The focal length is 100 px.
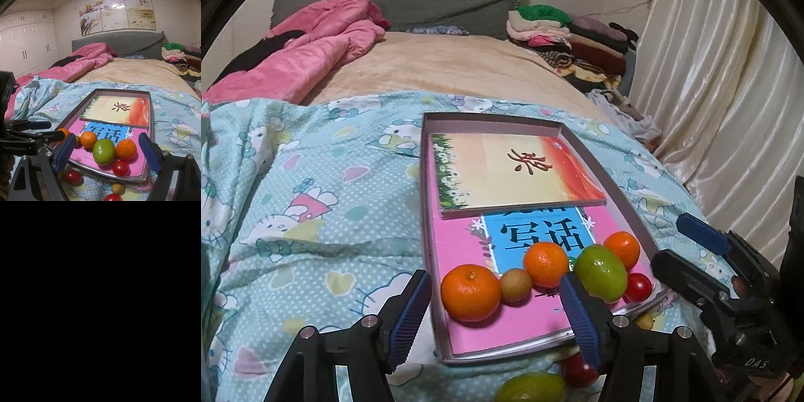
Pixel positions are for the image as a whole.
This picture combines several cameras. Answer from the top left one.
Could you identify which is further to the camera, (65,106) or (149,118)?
(65,106)

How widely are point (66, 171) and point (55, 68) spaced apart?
1274mm

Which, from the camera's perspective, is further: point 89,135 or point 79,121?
point 79,121

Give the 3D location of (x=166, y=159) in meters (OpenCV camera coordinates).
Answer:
(0.055, 0.049, 0.054)

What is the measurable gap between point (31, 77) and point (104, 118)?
1.198 m

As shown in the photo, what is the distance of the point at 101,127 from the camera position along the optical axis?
9.58 inches

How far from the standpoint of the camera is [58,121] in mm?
282

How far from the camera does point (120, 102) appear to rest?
0.316 m

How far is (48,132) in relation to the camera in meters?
0.128

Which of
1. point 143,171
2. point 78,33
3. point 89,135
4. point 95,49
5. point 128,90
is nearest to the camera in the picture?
point 143,171

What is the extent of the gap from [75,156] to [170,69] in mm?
1013

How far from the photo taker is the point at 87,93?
0.444 metres

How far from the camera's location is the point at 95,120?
264 millimetres

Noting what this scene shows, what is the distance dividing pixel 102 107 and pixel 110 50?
5.813ft

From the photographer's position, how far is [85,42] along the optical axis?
196.0 cm

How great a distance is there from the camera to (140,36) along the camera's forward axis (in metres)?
1.485

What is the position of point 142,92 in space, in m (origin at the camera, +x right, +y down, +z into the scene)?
(0.156, -0.034, 0.329)
